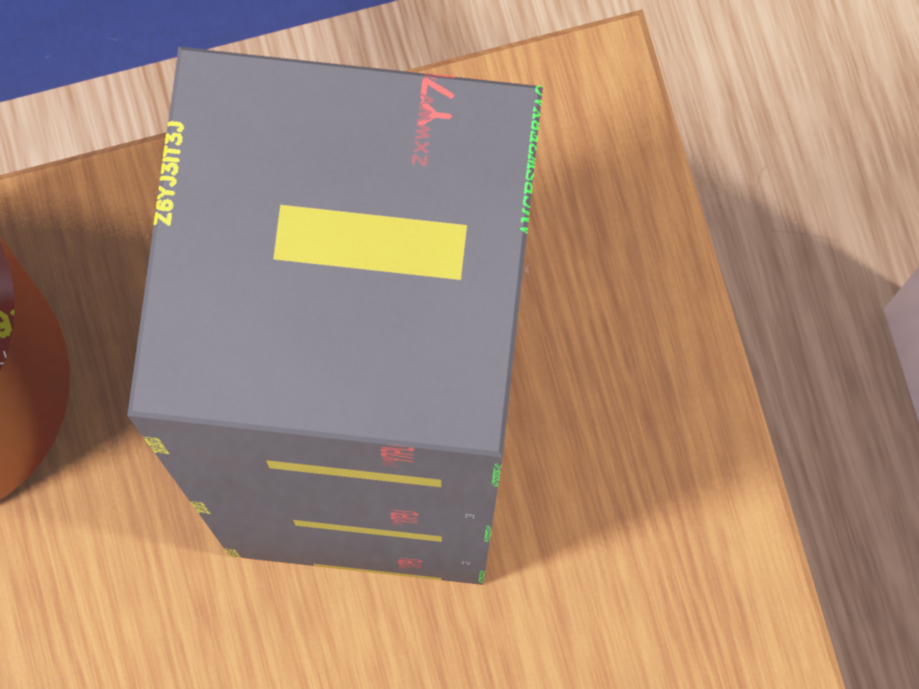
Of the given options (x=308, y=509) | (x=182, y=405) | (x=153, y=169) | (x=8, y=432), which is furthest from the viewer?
(x=153, y=169)

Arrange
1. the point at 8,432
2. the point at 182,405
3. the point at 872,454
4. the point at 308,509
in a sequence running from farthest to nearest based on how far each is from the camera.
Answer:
1. the point at 872,454
2. the point at 8,432
3. the point at 308,509
4. the point at 182,405

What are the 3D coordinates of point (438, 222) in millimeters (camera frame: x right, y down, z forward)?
(-4, -21, 446)

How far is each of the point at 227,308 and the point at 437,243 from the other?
3.8 centimetres

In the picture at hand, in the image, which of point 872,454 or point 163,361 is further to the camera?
point 872,454

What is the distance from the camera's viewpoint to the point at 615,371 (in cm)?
66.2

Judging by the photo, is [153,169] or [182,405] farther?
[153,169]

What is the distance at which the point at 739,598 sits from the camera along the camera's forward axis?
651mm

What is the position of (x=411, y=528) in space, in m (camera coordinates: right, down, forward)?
(-0.010, 0.040, 0.552)

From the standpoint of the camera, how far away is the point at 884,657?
4.303 feet

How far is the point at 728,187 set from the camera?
53.49 inches

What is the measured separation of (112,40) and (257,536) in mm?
759

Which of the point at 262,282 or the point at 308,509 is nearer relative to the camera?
the point at 262,282

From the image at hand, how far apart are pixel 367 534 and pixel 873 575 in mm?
788

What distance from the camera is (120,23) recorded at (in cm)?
129.7

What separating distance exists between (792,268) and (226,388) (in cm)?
93.7

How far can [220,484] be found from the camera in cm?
51.5

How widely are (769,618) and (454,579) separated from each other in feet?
0.264

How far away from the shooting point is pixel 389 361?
441 millimetres

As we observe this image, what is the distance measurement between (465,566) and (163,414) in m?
0.186

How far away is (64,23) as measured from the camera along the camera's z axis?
1.275m

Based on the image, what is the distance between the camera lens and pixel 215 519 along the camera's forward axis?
0.576m

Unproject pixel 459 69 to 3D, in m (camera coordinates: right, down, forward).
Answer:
(0.000, -0.073, 0.678)
